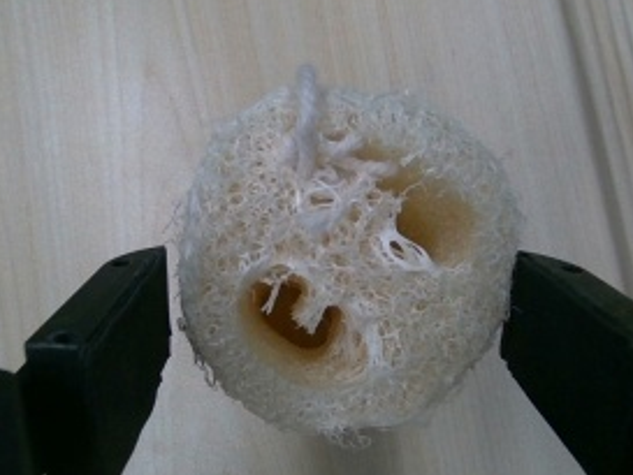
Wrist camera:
**Question:** For this photo, is the surface at (406, 267) or the surface at (564, 107) closer to the camera?
**Answer:** The surface at (406, 267)

**Question:** depth of the surface at (114, 262)
In millimeters, please.
**Answer:** Roughly 90 millimetres

**Question:** What's the depth of the surface at (476, 446) in this frame? In millimeters, please.
**Answer:** Roughly 160 millimetres

**Question:** How far back from the lens is the surface at (242, 52)? In millimeters, please.
**Answer:** Roughly 172 millimetres

**Question:** i need the depth for the surface at (330, 202)
In millimeters, please.
**Answer:** Roughly 81 millimetres

**Question:** From the camera, how far is the surface at (328, 337)? In millimeters, please.
**Answer:** Roughly 85 millimetres

